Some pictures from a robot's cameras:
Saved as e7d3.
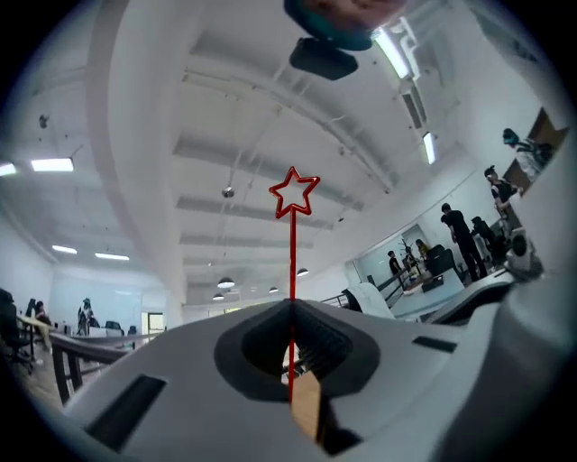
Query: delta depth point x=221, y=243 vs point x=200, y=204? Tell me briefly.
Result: From the viewpoint, point x=221, y=243 is farther than point x=200, y=204 by approximately 1.23m.
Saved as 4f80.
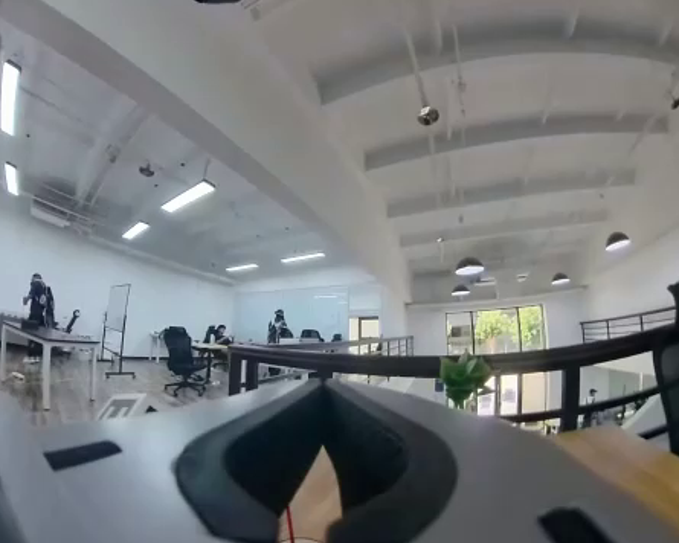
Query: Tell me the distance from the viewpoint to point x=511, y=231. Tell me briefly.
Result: The z-distance from the camera to point x=511, y=231 is 4.72m.
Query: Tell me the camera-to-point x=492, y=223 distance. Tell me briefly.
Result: From the viewpoint of this photo, point x=492, y=223 is 4.90m away.
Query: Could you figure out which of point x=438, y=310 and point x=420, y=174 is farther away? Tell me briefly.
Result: Of the two, point x=438, y=310 and point x=420, y=174, the farther is point x=438, y=310.
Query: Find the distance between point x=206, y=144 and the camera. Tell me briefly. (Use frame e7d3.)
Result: The camera is separated from point x=206, y=144 by 1.81m.
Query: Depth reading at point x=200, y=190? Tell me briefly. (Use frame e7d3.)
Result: The depth of point x=200, y=190 is 2.44m.
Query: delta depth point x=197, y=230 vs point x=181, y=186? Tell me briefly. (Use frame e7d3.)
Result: The extra depth of point x=197, y=230 over point x=181, y=186 is 1.07m.
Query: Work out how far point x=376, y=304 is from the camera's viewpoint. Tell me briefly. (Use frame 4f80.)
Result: Relative to the camera, point x=376, y=304 sits at a depth of 5.88m.
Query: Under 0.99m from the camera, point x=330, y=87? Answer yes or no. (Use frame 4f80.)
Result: No
